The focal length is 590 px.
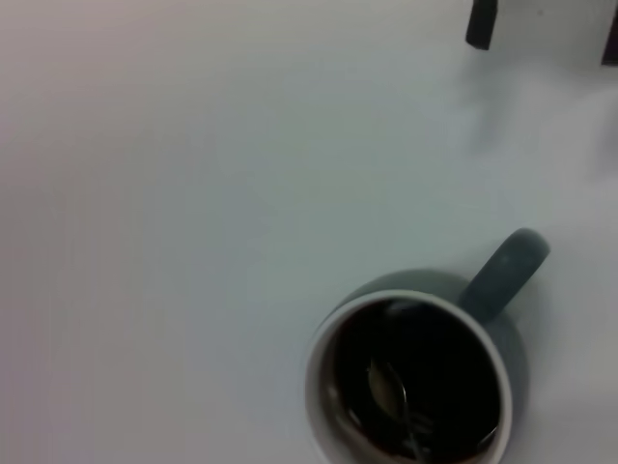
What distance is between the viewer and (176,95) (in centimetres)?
35.4

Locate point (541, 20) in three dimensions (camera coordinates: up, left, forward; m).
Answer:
(0.103, -0.115, 0.286)

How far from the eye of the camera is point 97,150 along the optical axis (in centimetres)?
37.2

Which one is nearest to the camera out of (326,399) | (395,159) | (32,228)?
(326,399)

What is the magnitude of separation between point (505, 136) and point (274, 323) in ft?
0.51

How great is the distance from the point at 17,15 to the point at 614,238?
0.39 meters

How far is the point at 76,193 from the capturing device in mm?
376

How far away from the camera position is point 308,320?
320 mm

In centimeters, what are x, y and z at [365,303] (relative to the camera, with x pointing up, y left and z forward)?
(-2.6, -2.4, 22.6)

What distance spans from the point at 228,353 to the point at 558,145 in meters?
0.20

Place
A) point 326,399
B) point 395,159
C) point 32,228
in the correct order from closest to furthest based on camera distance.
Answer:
point 326,399
point 395,159
point 32,228

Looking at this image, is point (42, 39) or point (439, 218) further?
point (42, 39)

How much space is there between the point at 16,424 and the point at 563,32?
1.287 feet

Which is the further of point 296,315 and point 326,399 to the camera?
point 296,315

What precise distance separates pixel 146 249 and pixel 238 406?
10.8 centimetres

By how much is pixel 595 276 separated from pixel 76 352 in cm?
29.8

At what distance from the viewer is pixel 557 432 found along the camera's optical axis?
0.905 feet

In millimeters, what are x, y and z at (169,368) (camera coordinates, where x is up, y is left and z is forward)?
(-79, 78, 349)

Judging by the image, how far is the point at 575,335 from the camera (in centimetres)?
27.5

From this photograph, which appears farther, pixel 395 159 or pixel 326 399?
pixel 395 159

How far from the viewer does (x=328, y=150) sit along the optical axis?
32.0cm

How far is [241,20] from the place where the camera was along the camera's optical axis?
1.120 ft

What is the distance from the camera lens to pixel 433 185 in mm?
300
